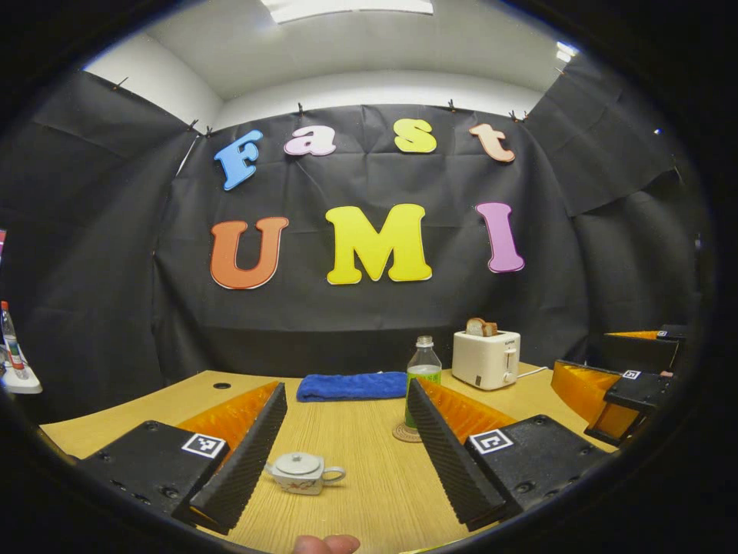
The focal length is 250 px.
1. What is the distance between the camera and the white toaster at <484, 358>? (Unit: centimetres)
Approx. 48.8 centimetres
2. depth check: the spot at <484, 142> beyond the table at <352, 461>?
Yes
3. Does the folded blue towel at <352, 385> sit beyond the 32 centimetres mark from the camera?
Yes
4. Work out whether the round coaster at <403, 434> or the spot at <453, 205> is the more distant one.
The spot at <453, 205>
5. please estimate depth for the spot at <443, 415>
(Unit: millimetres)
Approx. 100 millimetres
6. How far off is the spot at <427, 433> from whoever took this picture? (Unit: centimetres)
Approx. 9.8 centimetres
